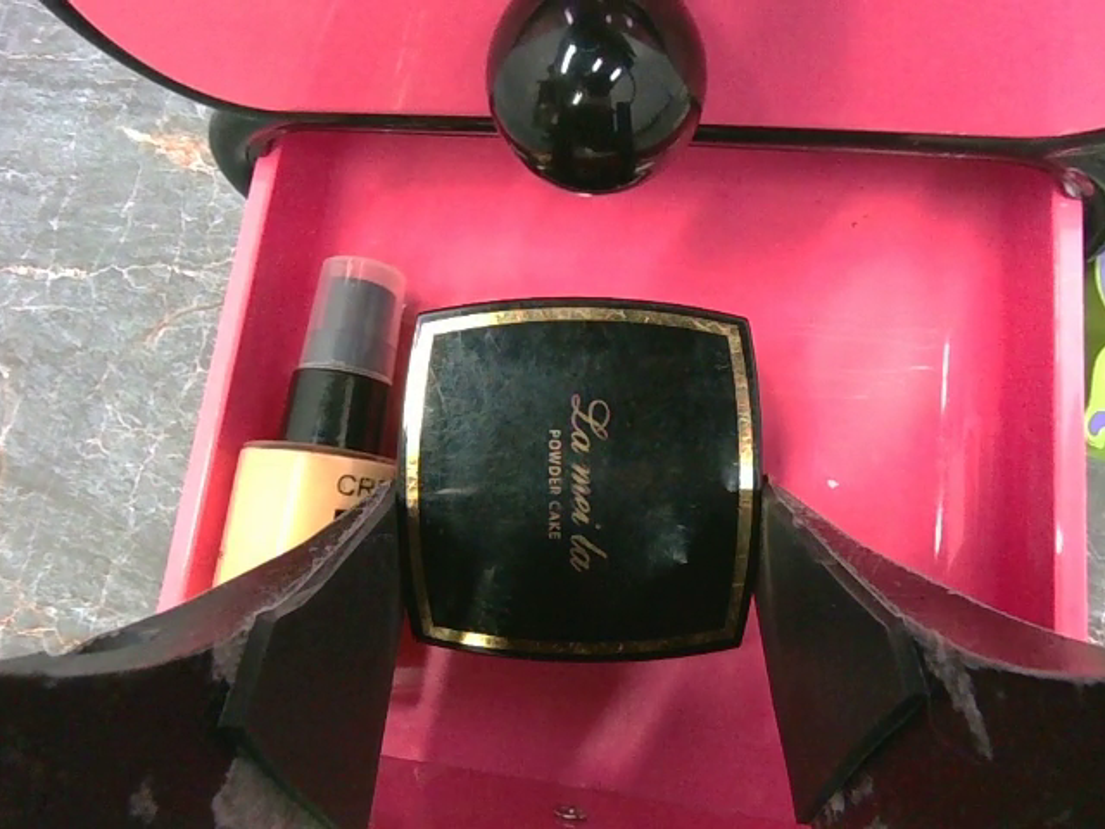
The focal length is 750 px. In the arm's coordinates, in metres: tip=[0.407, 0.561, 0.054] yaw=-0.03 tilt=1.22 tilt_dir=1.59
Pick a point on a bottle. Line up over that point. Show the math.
Bottle: pixel (311, 474)
Going straight down, the gripper lands at: (582, 500)
Offset right in the picture ≈ -0.052 m
Offset up in the picture ≈ 0.004 m
Picture right, in the arm's axes = (cos(yaw), sin(yaw)) = (cos(-0.03), sin(-0.03)) = (1.000, -0.030)
Picture up, in the arm's axes = (-sin(yaw), cos(yaw)) = (0.030, 1.000)
Move = offset right × picture right + offset up × picture up = -0.052 × (1.000, -0.030) + 0.004 × (0.030, 1.000) = (-0.052, 0.006) m
Goal = tip + move = (0.407, 0.561) + (-0.052, 0.006) = (0.355, 0.567) m
Distance to move = √((-0.052)² + 0.006²) = 0.052 m
Already lined up (within 0.02 m)? 0.052 ≥ 0.02, so no
